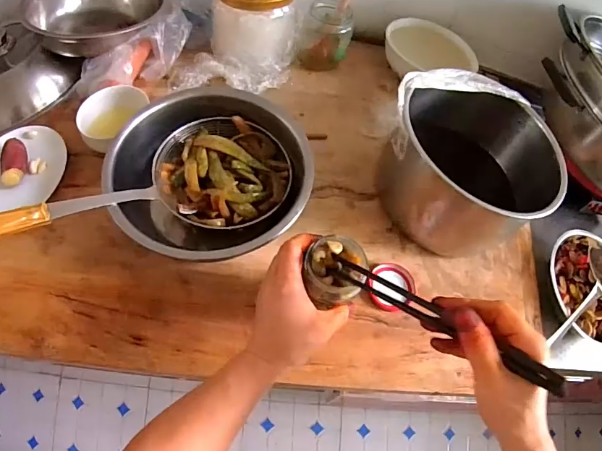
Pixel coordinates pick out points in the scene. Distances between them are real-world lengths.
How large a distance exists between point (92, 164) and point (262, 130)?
250 millimetres

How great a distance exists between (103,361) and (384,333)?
0.347 meters

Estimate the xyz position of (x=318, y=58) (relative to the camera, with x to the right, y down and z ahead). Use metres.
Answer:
(0.028, -0.293, 0.736)

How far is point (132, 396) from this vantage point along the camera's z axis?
4.080 ft

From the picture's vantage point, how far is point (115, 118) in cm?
60.3

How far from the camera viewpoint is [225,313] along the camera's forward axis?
51.1 cm

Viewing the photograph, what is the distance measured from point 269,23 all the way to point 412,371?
567 mm

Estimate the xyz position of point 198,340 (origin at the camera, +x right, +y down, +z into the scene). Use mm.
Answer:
(-119, 130, 493)

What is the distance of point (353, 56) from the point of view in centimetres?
76.7

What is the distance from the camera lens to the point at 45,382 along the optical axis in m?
1.217

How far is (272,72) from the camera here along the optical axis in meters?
0.712

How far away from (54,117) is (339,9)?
488 mm

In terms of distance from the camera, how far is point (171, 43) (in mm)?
668

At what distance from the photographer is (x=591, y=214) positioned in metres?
0.780

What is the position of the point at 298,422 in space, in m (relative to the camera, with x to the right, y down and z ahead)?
(-0.010, 0.598, 1.266)

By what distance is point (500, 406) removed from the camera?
283 millimetres
